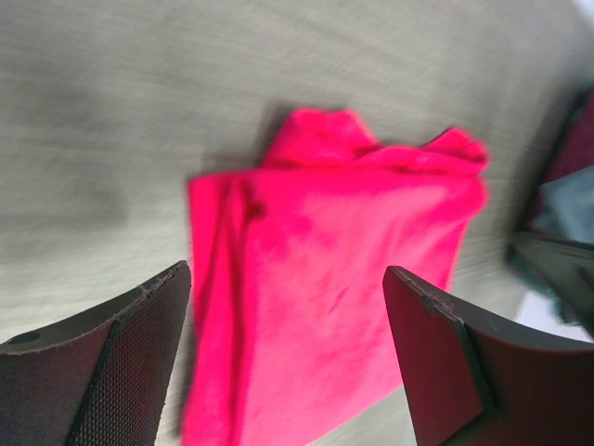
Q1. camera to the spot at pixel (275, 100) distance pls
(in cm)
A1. 19.0 cm.

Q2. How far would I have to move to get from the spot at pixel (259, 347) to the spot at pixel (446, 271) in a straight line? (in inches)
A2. 7.4 in.

